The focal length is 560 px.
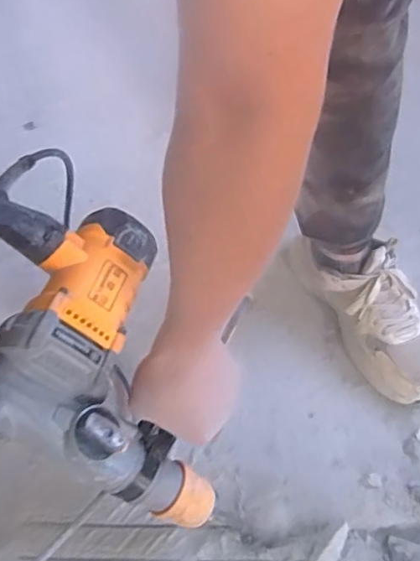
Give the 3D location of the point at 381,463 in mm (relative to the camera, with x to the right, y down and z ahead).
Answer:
(197, 209, 643)

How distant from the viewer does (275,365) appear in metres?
0.719

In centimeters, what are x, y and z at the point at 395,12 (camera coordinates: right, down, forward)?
(15.3, -22.2, 45.5)

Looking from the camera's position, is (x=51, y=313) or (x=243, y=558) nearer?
(x=51, y=313)

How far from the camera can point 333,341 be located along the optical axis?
74.5cm

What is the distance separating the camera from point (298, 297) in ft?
2.531

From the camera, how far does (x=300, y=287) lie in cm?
77.8

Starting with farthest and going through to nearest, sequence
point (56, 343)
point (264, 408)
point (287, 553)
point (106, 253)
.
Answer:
point (264, 408) > point (287, 553) > point (106, 253) > point (56, 343)

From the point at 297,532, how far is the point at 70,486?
9.70 inches

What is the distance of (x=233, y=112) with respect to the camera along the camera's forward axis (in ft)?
1.001

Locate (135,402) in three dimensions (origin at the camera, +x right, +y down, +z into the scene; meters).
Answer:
(-0.066, 0.108, 0.501)

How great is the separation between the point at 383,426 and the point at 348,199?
27.8 cm

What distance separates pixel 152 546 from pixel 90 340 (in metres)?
0.240

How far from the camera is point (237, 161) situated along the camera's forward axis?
1.055 feet

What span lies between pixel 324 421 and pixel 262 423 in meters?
0.075

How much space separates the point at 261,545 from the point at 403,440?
21.0 centimetres

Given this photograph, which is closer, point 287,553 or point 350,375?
point 287,553

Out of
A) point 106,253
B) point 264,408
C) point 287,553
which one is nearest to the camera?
point 106,253

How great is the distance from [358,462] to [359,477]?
17 millimetres

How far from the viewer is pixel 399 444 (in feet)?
2.158

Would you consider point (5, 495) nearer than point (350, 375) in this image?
Yes

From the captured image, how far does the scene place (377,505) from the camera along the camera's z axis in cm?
61.4

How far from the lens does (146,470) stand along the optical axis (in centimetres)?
50.9
